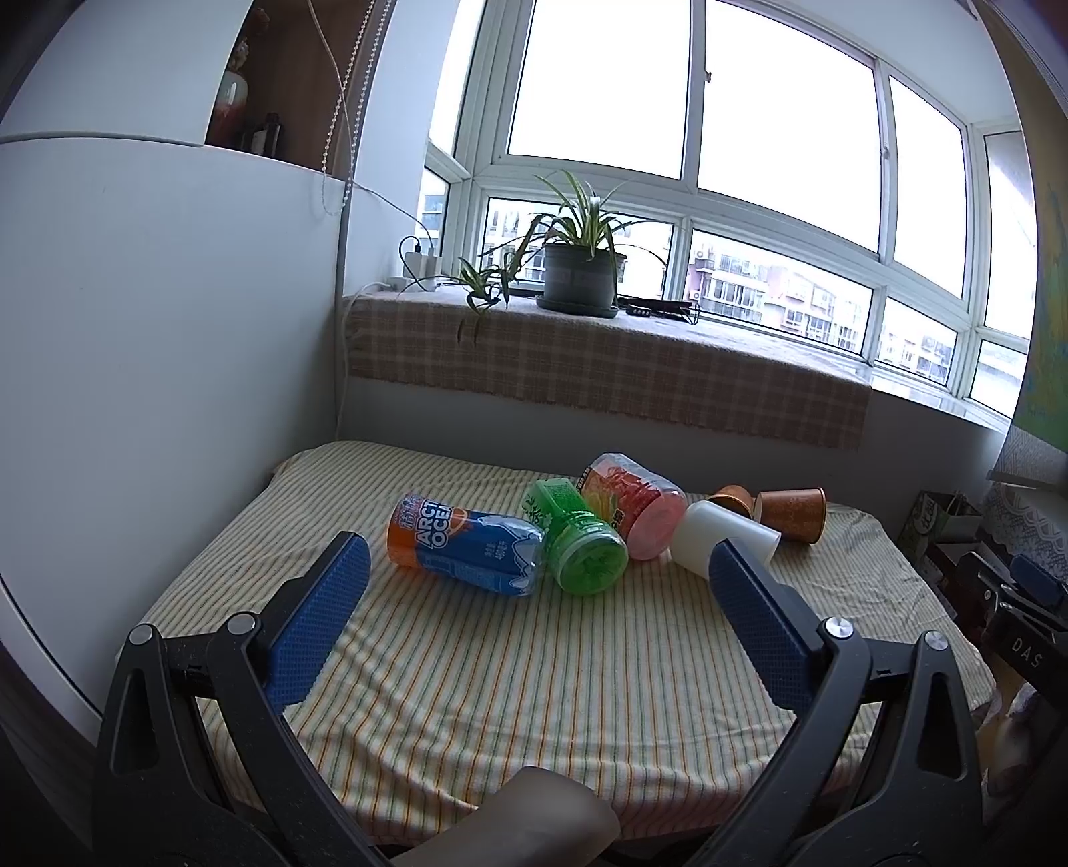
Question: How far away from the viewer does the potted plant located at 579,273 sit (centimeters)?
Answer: 65cm

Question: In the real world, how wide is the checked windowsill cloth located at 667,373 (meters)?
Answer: 0.14m

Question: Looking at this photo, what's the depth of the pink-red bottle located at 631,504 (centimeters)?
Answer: 36cm

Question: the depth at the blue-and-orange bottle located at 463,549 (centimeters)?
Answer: 31cm

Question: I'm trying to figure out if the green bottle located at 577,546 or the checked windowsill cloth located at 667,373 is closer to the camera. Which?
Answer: the green bottle

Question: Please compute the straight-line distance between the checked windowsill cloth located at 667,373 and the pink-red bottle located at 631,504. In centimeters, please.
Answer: 29cm

